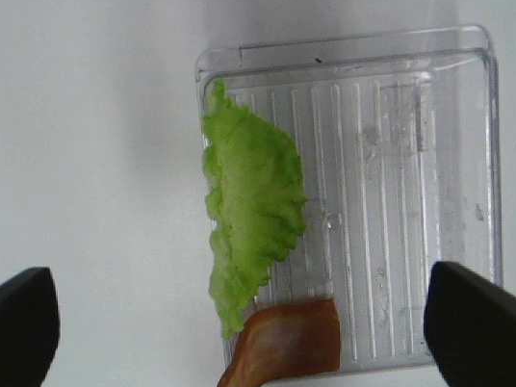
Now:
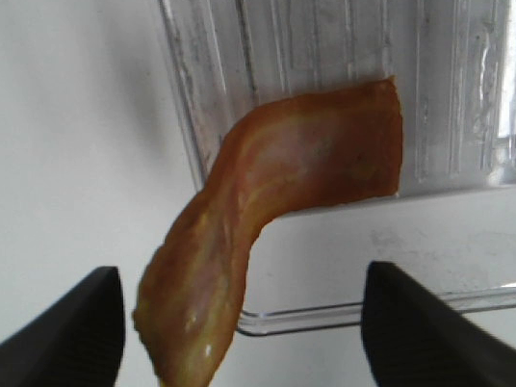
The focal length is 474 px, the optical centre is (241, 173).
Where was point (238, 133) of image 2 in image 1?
[245, 328]
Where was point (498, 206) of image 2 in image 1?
[401, 381]
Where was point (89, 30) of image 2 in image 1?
[165, 263]
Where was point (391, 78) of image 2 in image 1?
[331, 298]
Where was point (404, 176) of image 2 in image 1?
[343, 358]
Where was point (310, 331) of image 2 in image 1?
out of view
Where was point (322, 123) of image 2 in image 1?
[293, 323]
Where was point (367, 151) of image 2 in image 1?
[319, 341]
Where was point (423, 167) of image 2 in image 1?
[353, 353]
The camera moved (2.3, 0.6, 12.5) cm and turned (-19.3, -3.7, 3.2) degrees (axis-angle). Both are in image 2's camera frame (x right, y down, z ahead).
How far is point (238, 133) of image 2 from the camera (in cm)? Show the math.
Match in image 1: (245, 328)
Lens distortion: small
Corrected for the turn = (245, 328) rotated by (19.3, 3.7, -3.2) degrees = (279, 162)
Disparity in x = 279 − 238 = 41 px
Pixels from centre = 279 − 241 = 38 px
Depth = (focal length × move right − pixels from centre × move ahead) / disparity = (474 × 2.3 − 38 × 12.5) / 41 = (1090.2 − 475) / 41 = 615.2 / 41 = 15.0 cm
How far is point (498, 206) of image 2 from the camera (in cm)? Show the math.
Match in image 1: (401, 381)
Lens distortion: small
Corrected for the turn = (401, 381) rotated by (19.3, 3.7, -3.2) degrees = (428, 203)
Disparity in x = 428 − 498 = -70 px
Pixels from centre = 428 − 241 = 187 px
Depth = (focal length × move right − pixels from centre × move ahead) / disparity = (474 × 2.3 − 187 × 12.5) / (-70) = (1090.2 − 2337.5) / (-70) = -1247.3 / (-70) = 17.8 cm
